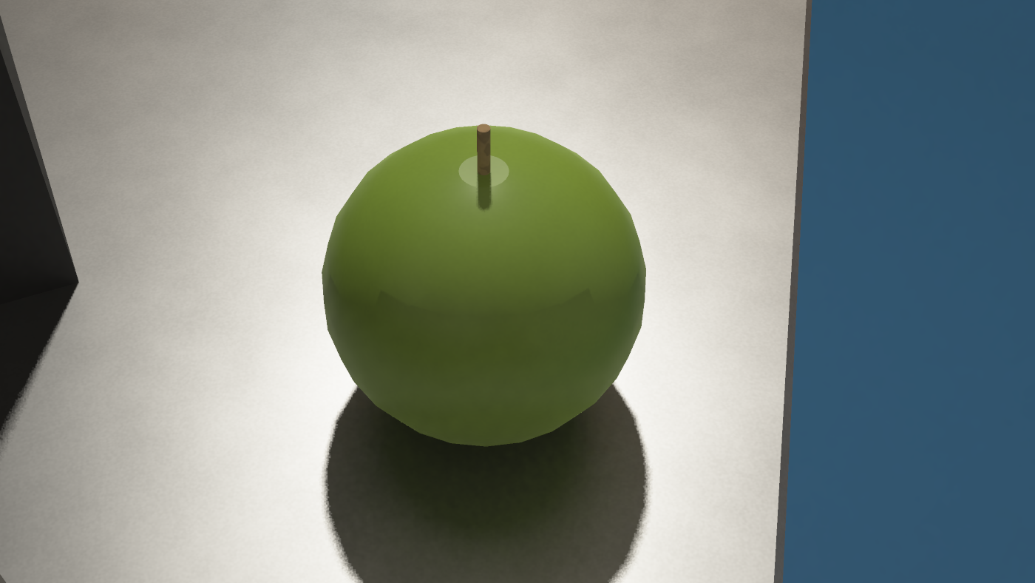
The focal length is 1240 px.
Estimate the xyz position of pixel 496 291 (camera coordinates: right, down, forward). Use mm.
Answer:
(-4, 0, 223)

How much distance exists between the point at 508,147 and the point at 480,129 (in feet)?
0.049

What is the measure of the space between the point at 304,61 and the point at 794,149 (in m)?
0.142

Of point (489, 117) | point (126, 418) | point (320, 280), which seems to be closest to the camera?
point (126, 418)

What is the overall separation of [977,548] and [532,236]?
109.9 centimetres

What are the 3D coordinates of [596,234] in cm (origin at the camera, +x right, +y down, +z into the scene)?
(1.5, -1.1, 23.3)

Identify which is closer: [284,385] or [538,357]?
[538,357]

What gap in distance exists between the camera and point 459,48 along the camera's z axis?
0.366 m

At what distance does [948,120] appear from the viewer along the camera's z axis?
166.8cm

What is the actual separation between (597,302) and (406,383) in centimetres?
3.9

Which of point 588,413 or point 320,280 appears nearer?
point 588,413

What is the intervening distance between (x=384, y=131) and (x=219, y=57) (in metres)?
0.061

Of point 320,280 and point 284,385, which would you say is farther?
point 320,280

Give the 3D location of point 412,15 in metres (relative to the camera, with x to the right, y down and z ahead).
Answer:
(-0.032, -0.084, 0.378)

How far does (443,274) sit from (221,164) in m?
0.126

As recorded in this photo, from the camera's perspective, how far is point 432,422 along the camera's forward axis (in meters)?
0.238

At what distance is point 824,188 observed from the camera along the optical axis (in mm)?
1567

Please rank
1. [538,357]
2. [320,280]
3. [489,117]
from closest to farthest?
[538,357]
[320,280]
[489,117]

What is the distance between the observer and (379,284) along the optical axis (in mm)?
228

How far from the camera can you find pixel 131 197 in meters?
0.318

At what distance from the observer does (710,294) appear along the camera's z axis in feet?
0.974

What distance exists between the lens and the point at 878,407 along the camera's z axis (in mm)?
1320

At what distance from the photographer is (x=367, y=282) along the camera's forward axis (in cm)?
23.0
